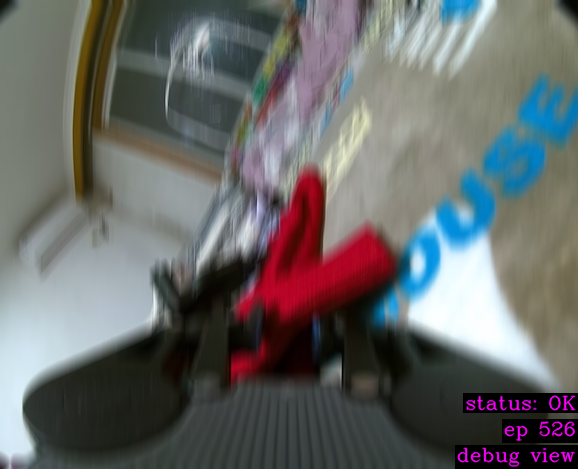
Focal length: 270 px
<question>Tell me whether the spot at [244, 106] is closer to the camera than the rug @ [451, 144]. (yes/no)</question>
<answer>No.</answer>
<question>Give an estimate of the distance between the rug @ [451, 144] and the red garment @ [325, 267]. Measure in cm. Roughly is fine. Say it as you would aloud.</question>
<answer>Nine centimetres.</answer>
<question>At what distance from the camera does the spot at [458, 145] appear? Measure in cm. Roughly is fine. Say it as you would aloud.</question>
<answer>Ten centimetres.</answer>
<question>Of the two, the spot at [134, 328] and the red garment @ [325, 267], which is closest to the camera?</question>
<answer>The red garment @ [325, 267].</answer>
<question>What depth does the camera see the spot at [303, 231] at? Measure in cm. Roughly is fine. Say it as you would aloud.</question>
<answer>Twenty-seven centimetres.</answer>
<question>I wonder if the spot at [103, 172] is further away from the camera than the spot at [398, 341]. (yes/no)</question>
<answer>Yes.</answer>
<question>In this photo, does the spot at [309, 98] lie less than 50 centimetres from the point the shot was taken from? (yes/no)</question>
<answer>No.</answer>
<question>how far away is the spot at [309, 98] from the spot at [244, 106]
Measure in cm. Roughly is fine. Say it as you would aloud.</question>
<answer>Sixty-one centimetres.</answer>
